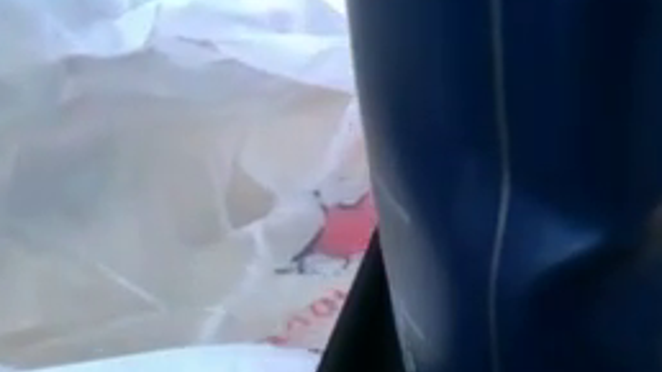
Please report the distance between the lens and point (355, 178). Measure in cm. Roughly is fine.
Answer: 40 centimeters.
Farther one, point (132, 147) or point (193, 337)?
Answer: Point (132, 147).
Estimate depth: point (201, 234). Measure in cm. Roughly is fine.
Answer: 41 centimeters.
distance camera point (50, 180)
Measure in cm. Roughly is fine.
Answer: 38 centimeters.
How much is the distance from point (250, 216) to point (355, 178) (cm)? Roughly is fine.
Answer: 6 centimeters.
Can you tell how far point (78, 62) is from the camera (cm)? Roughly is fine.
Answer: 37 centimeters.
